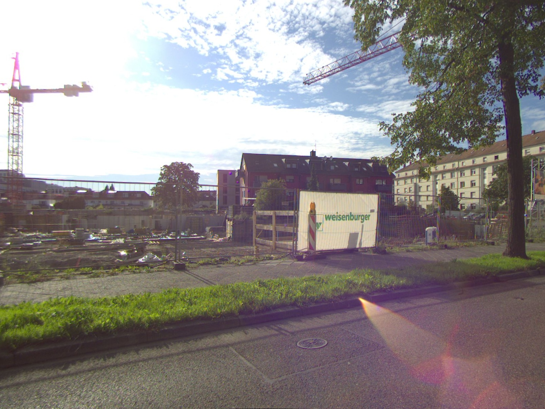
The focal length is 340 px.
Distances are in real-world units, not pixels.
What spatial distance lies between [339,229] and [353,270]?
3.22 m

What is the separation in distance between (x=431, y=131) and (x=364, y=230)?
3.88 meters

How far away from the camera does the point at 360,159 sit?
8016cm

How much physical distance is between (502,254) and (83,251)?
90.7ft

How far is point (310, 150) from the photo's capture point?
77.5 metres

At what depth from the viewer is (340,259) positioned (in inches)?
375

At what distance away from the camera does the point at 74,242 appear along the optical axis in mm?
32704

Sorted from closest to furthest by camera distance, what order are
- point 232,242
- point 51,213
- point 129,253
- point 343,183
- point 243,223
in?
1. point 129,253
2. point 232,242
3. point 243,223
4. point 51,213
5. point 343,183

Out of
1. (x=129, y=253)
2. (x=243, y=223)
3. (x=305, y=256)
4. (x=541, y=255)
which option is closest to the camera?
(x=305, y=256)

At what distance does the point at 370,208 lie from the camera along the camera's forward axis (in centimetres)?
1141

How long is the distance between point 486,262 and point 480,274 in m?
1.17

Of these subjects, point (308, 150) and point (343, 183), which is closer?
point (343, 183)

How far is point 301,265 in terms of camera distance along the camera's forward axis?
8474 mm

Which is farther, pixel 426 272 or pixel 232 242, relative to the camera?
pixel 232 242

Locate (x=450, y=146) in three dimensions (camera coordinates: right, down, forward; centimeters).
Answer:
(590, -186, 1122)

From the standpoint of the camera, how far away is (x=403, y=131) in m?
10.6

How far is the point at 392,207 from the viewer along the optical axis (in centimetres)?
6576

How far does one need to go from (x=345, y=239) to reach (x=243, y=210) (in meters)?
38.2

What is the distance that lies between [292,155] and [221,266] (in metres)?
68.7

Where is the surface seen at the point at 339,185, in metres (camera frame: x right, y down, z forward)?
(14.46, -3.92, 72.54)

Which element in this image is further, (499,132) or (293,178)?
(293,178)

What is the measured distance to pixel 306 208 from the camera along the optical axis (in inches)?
396

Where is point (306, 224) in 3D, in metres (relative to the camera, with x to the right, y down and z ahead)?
(1.02, 0.59, 10.12)
